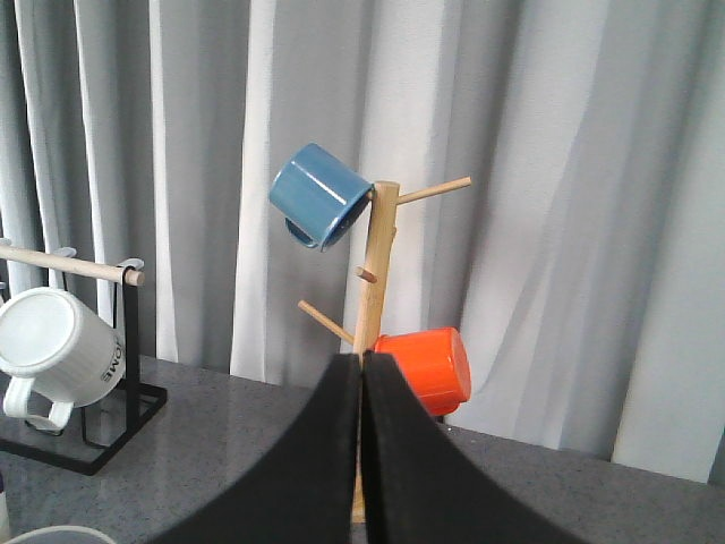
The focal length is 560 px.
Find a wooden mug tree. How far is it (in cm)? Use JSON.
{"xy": [386, 197], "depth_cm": 45.9}
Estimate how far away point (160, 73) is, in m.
0.603
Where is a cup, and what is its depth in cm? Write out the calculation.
Pixel: (61, 354)
Opposite edges: (62, 290), (62, 427)
Span in the image = 427 − 290 = 137 px
Real span ≈ 12.3 cm
Distance from the camera = focal length × real span / span in the image = 560 × 12.3 / 137 = 50.3 cm
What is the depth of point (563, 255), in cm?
54.6
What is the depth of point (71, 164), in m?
0.697
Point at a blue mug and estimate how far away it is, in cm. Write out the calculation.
Pixel: (318, 193)
Opposite edges: (280, 172), (350, 224)
Span in the image = √((350 − 280)² + (224 − 172)²) = 87 px
Real span ≈ 7.3 cm
Distance from the camera = focal length × real span / span in the image = 560 × 7.3 / 87 = 47.0 cm
